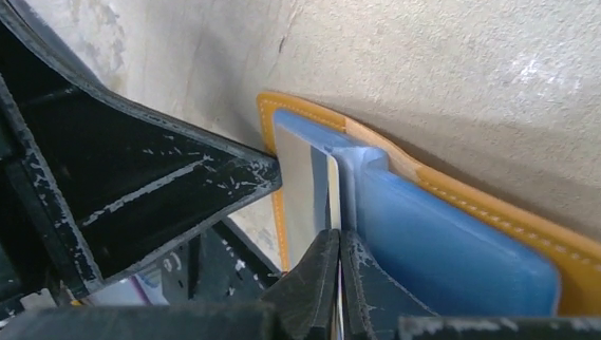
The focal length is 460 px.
depth check: pixel <560, 132> beyond pixel <308, 309>? Format: JSON Answer: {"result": true}
depth check: pixel <149, 133> beyond pixel <30, 133>? Format: JSON Answer: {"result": true}
depth check: pixel <425, 256> beyond pixel <209, 168>? Format: JSON Answer: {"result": false}
depth of pixel <389, 313>
Answer in inches. Round it. Format: JSON Answer: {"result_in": 3}
How far do you reckon pixel <308, 309> is from pixel <30, 133>? Answer in inches. Round it. Format: JSON Answer: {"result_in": 4}
